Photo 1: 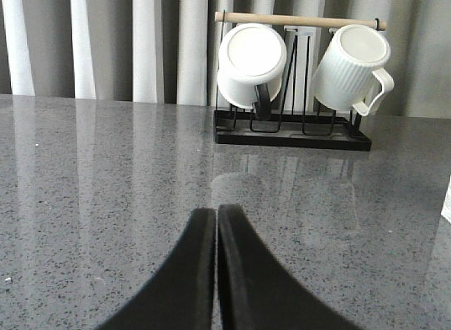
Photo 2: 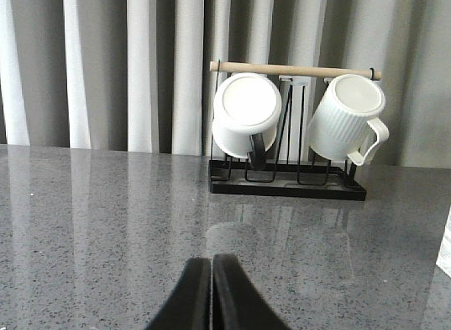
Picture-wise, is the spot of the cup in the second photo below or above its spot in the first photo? below
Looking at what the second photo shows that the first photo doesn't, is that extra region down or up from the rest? up
